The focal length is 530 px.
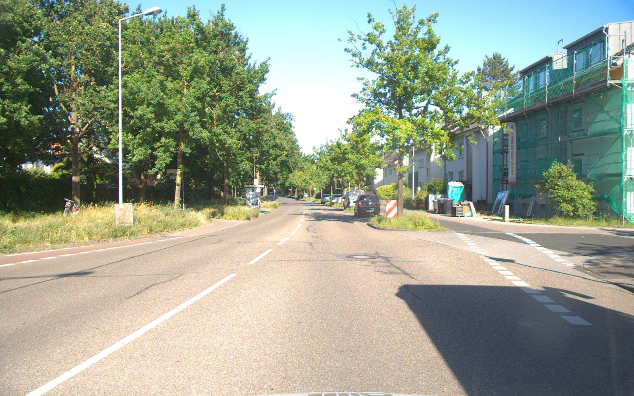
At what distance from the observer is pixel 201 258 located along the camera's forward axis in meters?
13.1

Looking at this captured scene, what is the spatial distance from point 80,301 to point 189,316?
2.30 m

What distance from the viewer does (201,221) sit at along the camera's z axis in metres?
28.4

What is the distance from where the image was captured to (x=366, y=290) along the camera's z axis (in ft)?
28.7

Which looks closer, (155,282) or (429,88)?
(155,282)

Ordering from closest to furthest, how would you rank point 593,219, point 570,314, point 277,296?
point 570,314
point 277,296
point 593,219

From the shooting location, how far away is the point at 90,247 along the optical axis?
16862mm

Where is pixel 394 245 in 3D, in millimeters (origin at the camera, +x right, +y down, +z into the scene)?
(2206, 1471, 16244)

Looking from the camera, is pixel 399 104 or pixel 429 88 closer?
pixel 429 88

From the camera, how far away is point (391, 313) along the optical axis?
7.03m

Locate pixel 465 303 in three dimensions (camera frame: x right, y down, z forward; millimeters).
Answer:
(2070, 1501, 7731)

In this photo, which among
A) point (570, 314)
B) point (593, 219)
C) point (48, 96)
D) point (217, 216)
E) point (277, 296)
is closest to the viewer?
point (570, 314)

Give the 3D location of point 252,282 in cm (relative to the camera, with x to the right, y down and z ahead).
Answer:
(-120, 145, 920)

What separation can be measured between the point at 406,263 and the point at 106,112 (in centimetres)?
2364

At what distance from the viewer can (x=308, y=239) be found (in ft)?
60.3

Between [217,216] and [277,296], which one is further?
[217,216]

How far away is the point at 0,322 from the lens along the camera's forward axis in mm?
6644

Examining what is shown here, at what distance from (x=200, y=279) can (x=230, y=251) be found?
15.6 feet

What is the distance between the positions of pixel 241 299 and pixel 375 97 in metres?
19.3

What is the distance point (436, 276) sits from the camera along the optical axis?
10305mm

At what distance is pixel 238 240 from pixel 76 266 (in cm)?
660

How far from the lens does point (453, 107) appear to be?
24711mm

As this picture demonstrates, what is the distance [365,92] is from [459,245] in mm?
9802
